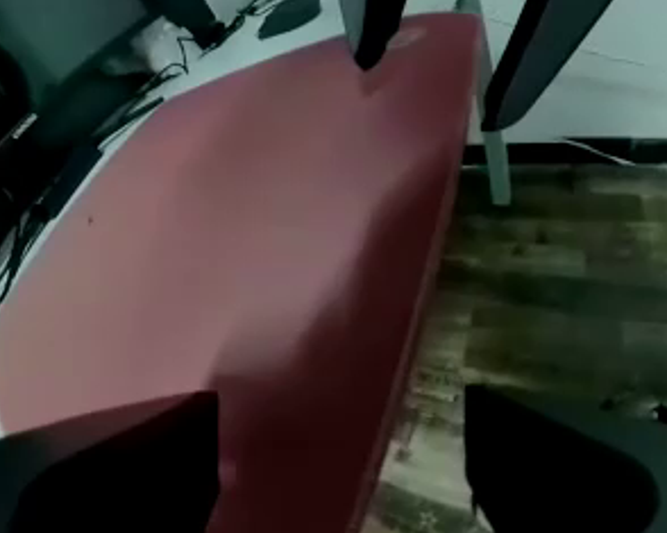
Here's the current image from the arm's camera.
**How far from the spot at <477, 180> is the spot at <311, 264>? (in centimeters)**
111.7cm

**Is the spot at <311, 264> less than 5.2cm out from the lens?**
no

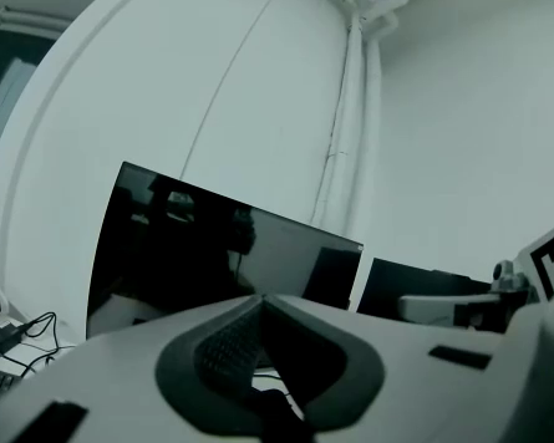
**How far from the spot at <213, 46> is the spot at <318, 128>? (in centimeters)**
52.2cm

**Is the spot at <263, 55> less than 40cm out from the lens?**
no

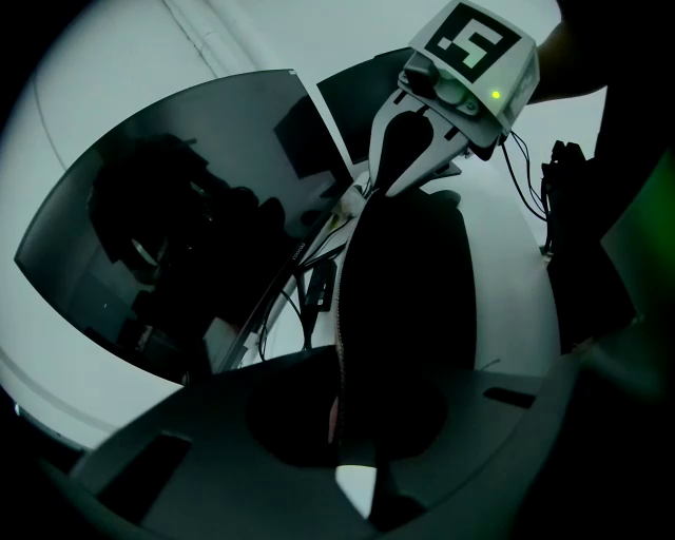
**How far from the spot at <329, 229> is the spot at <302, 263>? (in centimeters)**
16.6cm

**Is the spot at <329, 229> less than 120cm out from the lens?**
yes

